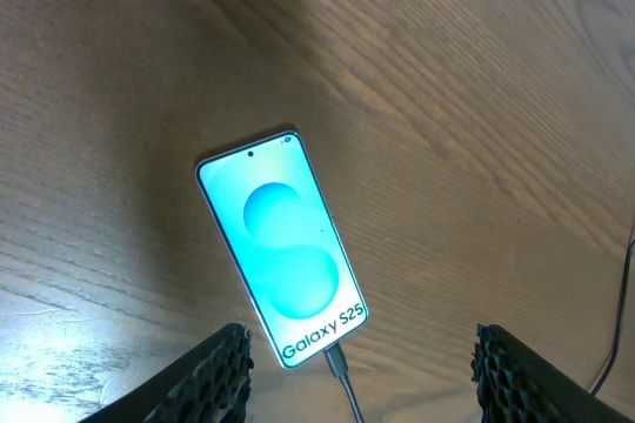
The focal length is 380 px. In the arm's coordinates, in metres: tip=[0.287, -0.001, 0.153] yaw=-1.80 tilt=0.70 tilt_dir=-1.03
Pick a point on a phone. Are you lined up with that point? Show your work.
Phone: at (256, 180)
Spot straight below the gripper: (221, 269)
Offset right in the picture ~ 0.018 m
Offset up in the picture ~ 0.055 m
Picture right, in the arm's axes = (cos(yaw), sin(yaw)) = (cos(-1.80), sin(-1.80)) = (-0.227, -0.974)
Picture up, in the arm's axes = (-sin(yaw), cos(yaw)) = (0.974, -0.227)
Move = offset right * picture right + offset up * picture up = 0.018 * (-0.227, -0.974) + 0.055 * (0.974, -0.227) = (0.049, -0.030) m
Goal = tip + move = (0.287, -0.001) + (0.049, -0.030) = (0.336, -0.031) m
Length of the move = sqrt(0.049**2 + (-0.030)**2) = 0.057 m
Lined up (within 0.02 m)? 0.057 >= 0.02, so no
